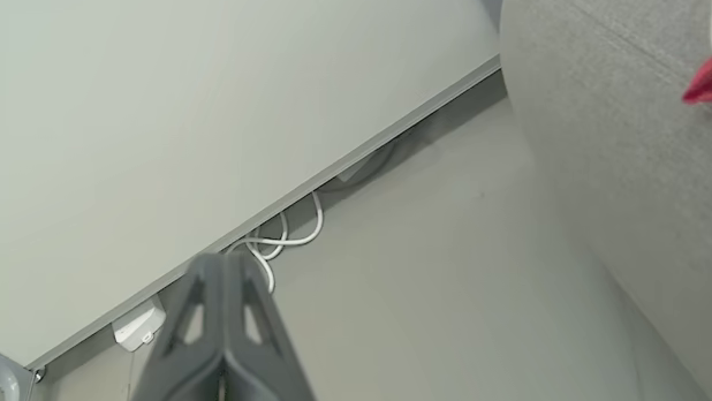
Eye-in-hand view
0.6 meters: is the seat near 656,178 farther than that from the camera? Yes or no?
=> no
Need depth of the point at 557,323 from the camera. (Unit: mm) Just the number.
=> 599
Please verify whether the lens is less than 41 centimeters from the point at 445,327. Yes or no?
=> no
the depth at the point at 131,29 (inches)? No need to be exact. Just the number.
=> 25
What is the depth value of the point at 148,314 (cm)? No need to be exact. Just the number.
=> 89
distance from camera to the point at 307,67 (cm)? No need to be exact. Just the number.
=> 72
